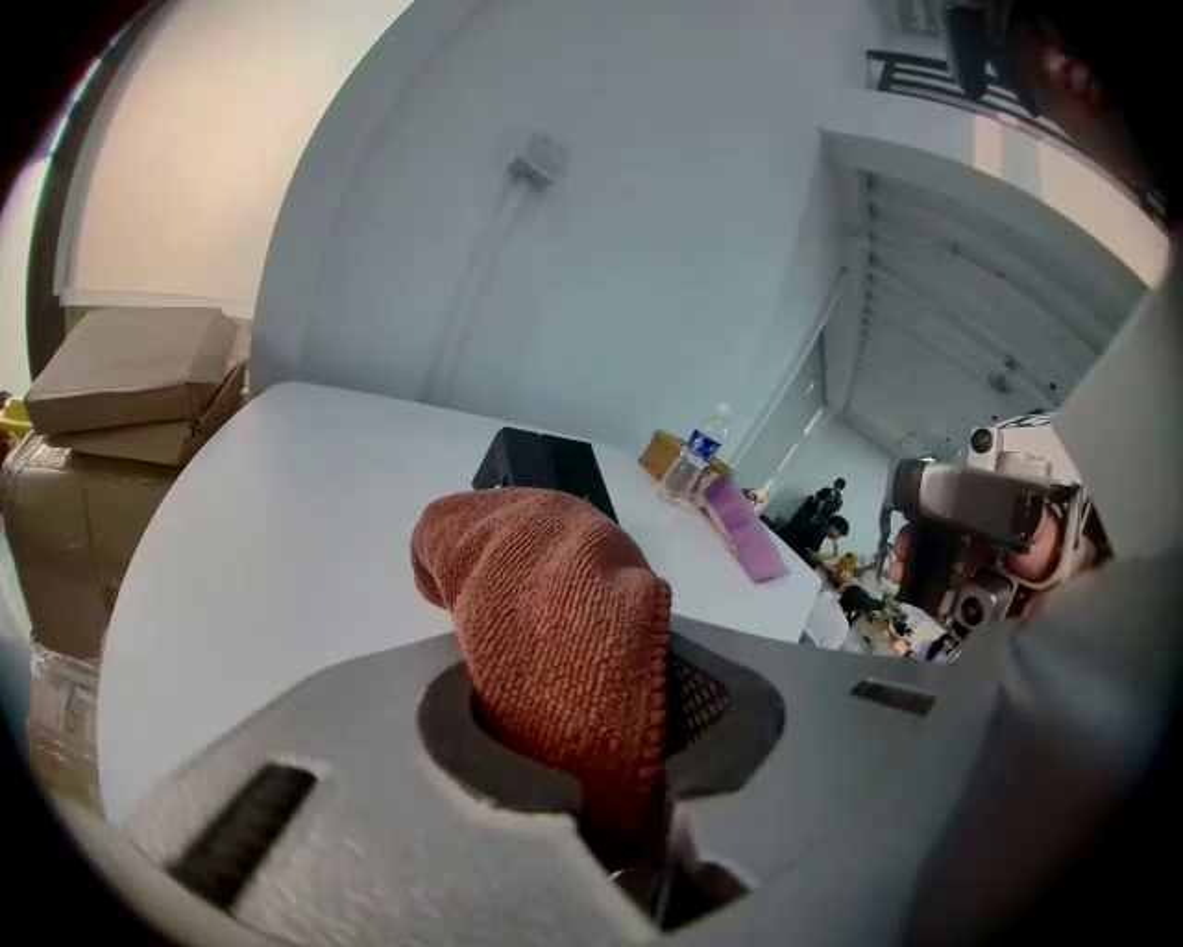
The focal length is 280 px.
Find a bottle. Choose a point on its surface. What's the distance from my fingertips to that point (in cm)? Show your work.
Where the fingertips would meet: pixel (611, 601), depth ≈ 11.0 cm
Bottle: pixel (679, 481), depth ≈ 55.4 cm
Forward = object depth − fingertip depth = 55.4 − 11.0 = 44.4 cm
Right of the fingertips ≈ 17.0 cm
Down from the fingertips ≈ -3.5 cm
Total distance = √(forward² + right² + down²) = √(44.4² + 17.0² + (-3.5)²) = 47.7 cm
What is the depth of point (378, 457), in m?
0.287
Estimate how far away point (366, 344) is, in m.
0.387
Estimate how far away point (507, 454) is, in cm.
25.2
